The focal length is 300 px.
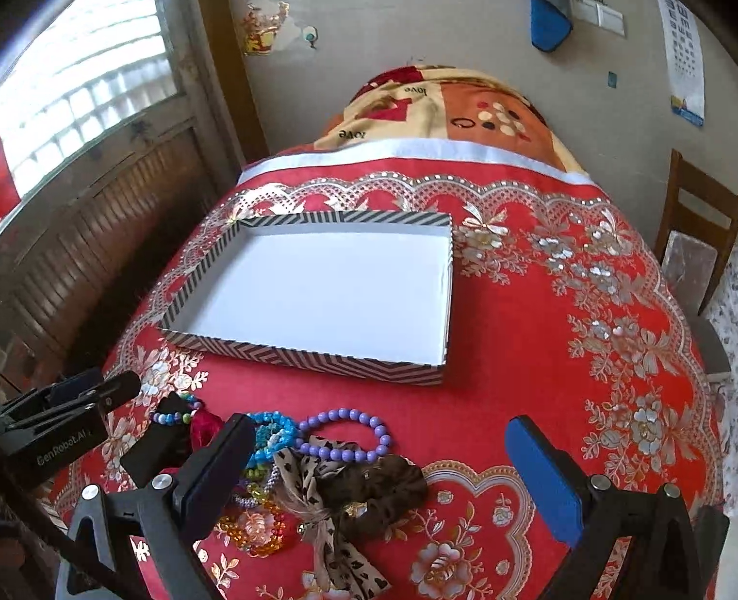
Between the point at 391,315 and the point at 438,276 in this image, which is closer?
the point at 391,315

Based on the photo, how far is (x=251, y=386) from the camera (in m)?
0.269

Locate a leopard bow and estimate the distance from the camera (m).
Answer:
(323, 517), 0.167 m

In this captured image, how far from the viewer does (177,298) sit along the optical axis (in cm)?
33.1

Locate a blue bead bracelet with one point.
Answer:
(272, 432)

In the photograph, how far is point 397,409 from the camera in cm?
23.6

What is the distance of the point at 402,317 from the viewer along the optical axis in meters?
0.302

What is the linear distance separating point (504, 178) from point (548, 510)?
48.0 cm

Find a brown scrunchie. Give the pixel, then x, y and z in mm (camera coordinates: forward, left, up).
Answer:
(386, 488), at (177, -12, -130)

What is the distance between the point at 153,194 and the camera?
51.8 centimetres

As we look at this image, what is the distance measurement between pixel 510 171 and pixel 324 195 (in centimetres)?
31.2

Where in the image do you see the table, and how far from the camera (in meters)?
(542, 328), 0.271 meters

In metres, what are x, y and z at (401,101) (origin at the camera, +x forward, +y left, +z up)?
(0.585, -0.073, 0.466)

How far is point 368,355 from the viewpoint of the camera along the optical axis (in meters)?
0.276

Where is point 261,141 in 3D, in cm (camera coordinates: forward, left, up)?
(81.0, 33.7, 51.1)

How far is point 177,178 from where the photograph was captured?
0.579 m

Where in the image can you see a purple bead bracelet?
[345,435]

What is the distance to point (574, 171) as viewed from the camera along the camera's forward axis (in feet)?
1.462

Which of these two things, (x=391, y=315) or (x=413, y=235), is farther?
(x=413, y=235)

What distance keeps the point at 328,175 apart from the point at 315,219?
133 mm

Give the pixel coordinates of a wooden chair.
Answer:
(697, 221)

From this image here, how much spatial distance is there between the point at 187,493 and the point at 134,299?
63.2 centimetres

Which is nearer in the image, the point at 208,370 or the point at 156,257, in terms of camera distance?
the point at 208,370
